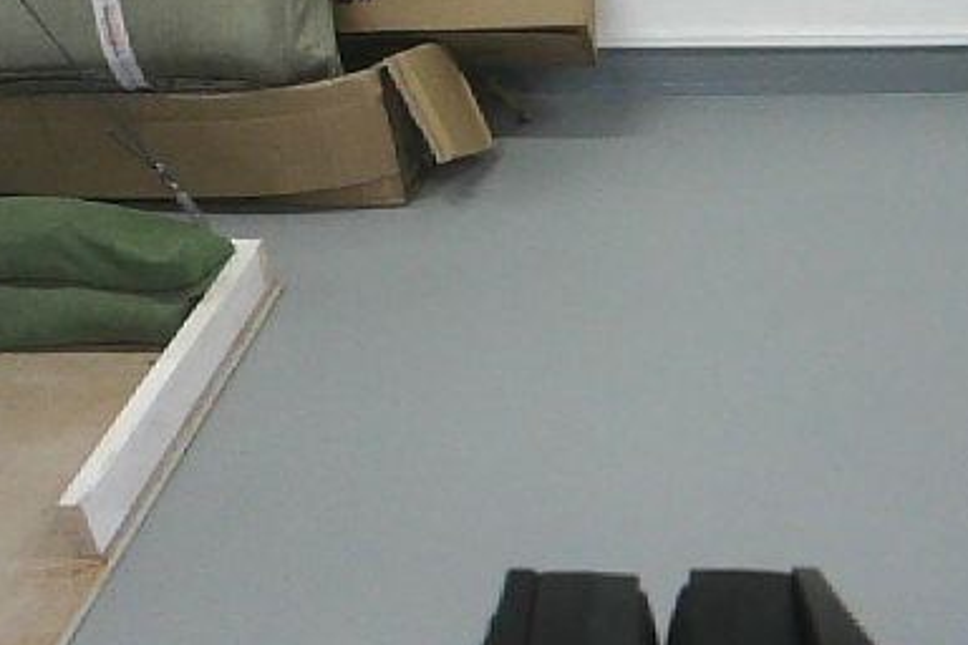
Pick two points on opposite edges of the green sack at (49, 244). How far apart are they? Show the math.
True span ≈ 12.1 cm
Edges: (49, 281), (51, 200)
Apparent span = sqrt((51 - 49)^2 + (281 - 200)^2) = 81 px
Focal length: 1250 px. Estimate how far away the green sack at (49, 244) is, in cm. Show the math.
Distance from the camera = focal length * true span / apparent span = 1250 * 12.1 / 81 = 186.7 cm
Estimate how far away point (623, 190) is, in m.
2.336
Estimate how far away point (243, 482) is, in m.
1.608
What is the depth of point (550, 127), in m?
2.607
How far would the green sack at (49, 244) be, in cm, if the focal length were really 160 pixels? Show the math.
Distance from the camera = focal length * true span / apparent span = 160 * 12.1 / 81 = 23.9 cm
